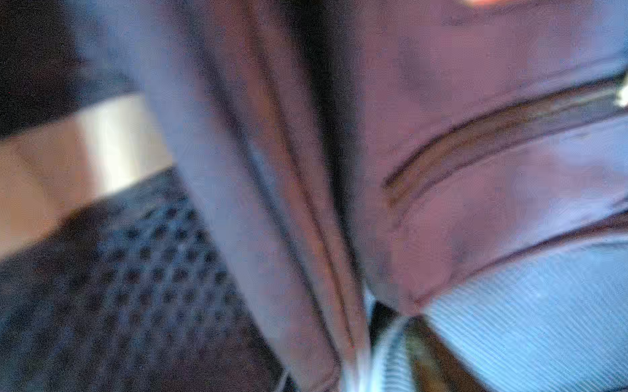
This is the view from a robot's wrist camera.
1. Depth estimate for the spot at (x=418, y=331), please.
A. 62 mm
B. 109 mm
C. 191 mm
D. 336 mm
A.
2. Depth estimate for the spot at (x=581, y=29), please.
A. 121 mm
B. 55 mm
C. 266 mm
B.
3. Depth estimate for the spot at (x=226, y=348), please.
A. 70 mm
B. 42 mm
A.
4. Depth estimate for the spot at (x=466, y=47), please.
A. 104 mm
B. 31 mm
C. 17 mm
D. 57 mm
D.
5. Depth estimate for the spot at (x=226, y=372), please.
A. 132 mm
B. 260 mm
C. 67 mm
C.
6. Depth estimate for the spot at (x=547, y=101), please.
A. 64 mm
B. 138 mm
A.
